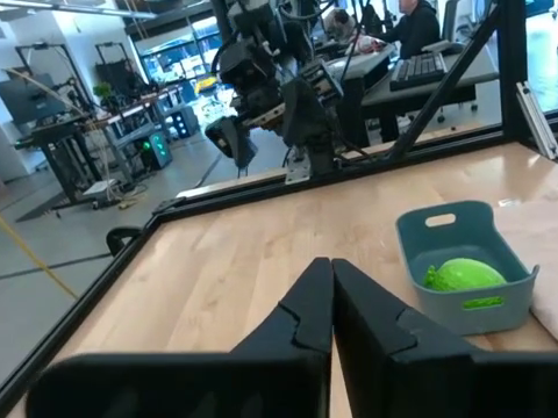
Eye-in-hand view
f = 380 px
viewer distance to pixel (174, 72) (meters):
4.68
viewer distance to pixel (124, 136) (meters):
4.14
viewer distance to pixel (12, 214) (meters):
4.24
